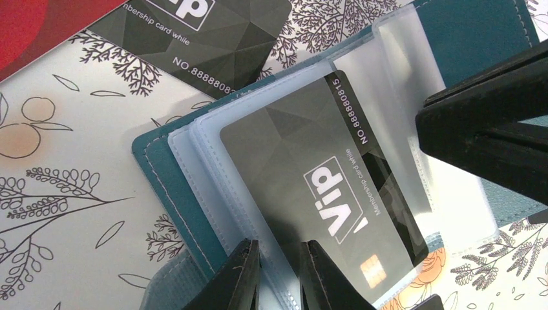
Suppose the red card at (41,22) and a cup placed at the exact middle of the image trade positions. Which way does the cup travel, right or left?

left

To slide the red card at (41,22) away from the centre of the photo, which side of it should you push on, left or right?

right

